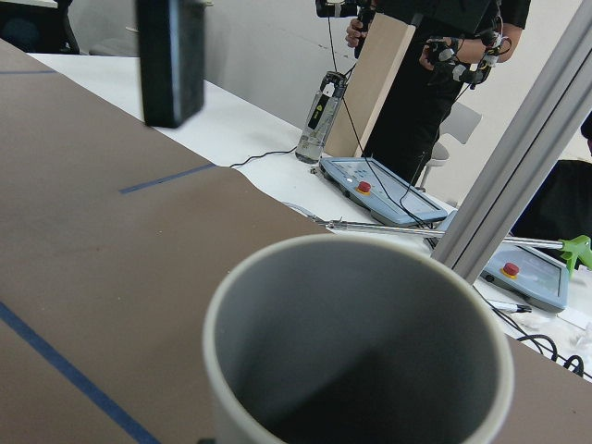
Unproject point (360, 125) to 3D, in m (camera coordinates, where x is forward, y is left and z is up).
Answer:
(1.202, -0.177, 0.268)

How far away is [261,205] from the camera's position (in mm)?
642

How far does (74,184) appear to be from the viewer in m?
0.532

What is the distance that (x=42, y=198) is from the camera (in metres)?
0.488

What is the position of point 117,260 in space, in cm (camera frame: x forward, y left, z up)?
(44.3, 18.6, -4.1)

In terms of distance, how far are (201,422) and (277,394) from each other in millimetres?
189

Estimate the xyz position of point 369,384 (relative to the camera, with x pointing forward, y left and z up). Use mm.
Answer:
(167, -28, -64)

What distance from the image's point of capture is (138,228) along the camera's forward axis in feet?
1.639

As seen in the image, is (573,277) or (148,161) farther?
(573,277)

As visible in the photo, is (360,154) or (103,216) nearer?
(103,216)

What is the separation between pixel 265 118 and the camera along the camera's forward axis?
1365 mm

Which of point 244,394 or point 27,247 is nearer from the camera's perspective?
point 244,394

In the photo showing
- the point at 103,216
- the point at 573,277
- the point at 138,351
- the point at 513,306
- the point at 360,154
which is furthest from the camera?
the point at 360,154

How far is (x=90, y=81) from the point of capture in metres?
1.120

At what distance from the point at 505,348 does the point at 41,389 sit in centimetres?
31.6

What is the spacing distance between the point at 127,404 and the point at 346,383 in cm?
21.7

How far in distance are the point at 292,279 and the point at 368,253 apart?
2.8 cm

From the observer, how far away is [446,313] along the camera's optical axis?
0.138 metres

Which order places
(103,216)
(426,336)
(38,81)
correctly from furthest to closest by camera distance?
(38,81), (103,216), (426,336)

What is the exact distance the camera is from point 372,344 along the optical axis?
6.32 inches

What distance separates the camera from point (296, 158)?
1.154 meters

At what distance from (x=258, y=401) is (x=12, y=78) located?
816 mm

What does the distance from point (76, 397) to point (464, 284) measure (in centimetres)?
29.6
